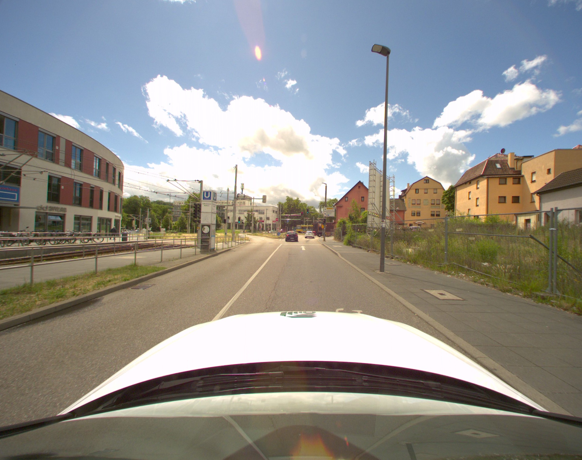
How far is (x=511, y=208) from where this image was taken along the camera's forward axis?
3612cm

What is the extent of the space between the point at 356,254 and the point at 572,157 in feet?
131

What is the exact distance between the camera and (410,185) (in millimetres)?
67924

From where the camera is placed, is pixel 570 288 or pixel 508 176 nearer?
pixel 570 288

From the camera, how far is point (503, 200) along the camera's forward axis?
36.9 metres

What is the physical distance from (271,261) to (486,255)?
861 centimetres

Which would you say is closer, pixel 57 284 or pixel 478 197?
pixel 57 284

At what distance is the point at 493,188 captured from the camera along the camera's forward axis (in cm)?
3681

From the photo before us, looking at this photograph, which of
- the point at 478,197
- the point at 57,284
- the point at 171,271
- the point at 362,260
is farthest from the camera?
the point at 478,197

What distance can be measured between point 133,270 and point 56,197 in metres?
24.9

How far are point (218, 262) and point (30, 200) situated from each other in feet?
76.9

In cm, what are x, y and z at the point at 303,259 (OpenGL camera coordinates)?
(42, -156, -1106)

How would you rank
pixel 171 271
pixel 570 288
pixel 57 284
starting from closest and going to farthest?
pixel 570 288
pixel 57 284
pixel 171 271

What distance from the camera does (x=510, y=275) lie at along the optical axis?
5861 mm

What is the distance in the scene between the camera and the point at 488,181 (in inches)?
1459

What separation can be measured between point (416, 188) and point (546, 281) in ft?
205

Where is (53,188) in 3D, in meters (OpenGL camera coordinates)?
(-24.79, 4.06, -22.38)

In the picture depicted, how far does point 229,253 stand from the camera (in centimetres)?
1437

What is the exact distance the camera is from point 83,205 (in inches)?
1019

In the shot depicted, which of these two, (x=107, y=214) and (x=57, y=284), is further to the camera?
(x=107, y=214)

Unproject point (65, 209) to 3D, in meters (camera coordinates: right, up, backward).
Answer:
(-24.72, 2.03, -23.49)

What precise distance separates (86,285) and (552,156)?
50143 mm

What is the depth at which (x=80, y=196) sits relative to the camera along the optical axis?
2560 cm
